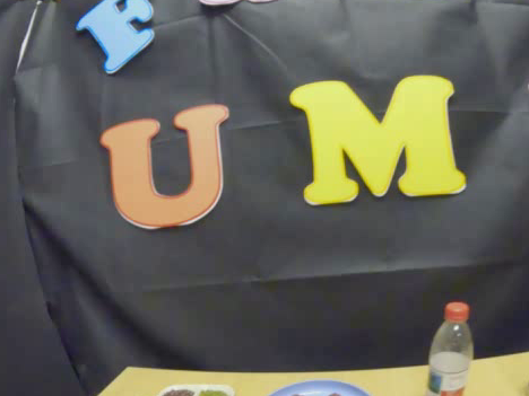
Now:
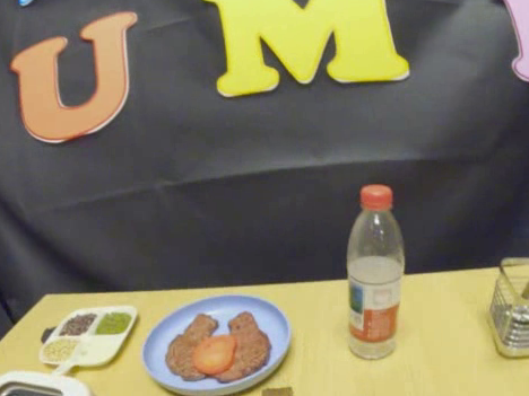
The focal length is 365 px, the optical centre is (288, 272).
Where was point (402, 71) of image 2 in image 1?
[460, 185]
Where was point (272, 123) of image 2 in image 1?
[350, 229]
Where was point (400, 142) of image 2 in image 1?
[457, 250]
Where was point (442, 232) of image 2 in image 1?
[488, 323]
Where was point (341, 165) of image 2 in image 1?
[408, 270]
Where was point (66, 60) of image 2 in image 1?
[159, 146]
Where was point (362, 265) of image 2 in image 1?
[441, 359]
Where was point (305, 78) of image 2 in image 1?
[380, 191]
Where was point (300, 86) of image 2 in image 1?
[375, 198]
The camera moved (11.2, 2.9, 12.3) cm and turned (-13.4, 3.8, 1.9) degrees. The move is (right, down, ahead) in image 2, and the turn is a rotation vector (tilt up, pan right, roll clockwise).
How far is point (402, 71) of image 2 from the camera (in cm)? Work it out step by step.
Match in image 1: (460, 185)
Lens distortion: too large to triangulate
Estimated depth: about 56.0 cm
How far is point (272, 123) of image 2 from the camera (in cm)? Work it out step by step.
Match in image 1: (350, 229)
Lens distortion: too large to triangulate
Estimated depth: about 63.3 cm
